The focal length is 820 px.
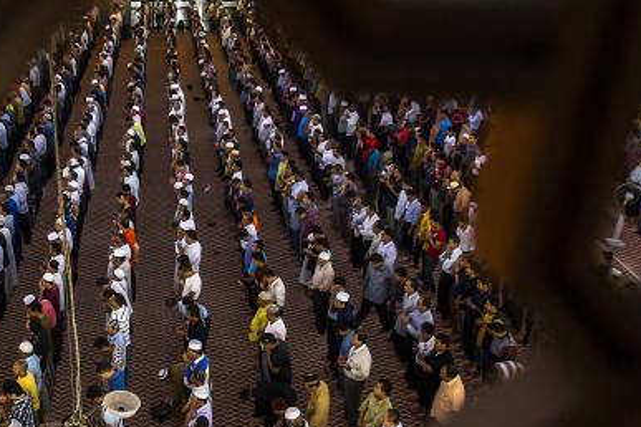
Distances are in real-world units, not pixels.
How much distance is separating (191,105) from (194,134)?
3060 mm

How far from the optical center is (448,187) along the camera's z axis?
13135 mm

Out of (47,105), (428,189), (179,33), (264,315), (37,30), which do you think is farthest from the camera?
(179,33)

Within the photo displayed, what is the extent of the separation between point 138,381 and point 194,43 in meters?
20.2

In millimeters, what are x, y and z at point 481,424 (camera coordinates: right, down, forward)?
(196, 265, 1040)

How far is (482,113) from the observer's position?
57.9 feet

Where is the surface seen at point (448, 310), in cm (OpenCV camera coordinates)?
(165, 132, 1128)

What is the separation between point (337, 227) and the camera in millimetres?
14288

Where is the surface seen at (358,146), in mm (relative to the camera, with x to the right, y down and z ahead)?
(659, -1260, 16426)

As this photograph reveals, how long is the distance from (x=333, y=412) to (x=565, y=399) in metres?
8.56

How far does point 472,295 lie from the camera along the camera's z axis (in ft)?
34.3

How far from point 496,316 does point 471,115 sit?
8.69m

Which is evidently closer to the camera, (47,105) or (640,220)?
(640,220)

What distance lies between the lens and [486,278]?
10.6 m

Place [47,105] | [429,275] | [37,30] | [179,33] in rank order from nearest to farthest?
[37,30]
[429,275]
[47,105]
[179,33]

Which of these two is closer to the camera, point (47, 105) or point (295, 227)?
point (295, 227)

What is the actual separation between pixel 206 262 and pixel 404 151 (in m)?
5.13

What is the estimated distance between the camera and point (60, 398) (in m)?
9.01

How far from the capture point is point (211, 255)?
1303 centimetres

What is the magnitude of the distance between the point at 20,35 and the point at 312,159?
16.0m

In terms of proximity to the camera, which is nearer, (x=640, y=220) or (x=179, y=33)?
(x=640, y=220)

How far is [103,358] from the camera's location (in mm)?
8771

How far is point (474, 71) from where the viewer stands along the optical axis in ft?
2.69
